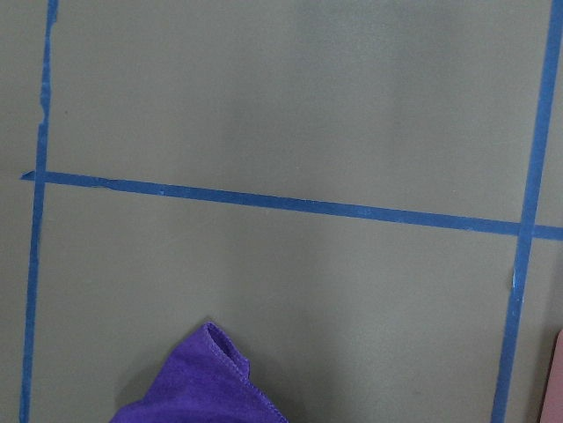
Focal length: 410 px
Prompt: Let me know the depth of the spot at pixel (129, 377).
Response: 35.6 centimeters.

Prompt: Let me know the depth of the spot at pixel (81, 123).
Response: 34.8 centimeters.

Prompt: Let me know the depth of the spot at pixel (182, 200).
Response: 34.0 centimeters.

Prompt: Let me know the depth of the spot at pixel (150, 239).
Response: 34.6 centimeters.

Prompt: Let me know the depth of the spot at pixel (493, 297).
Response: 31.2 centimeters.

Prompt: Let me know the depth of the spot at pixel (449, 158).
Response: 31.0 centimeters.

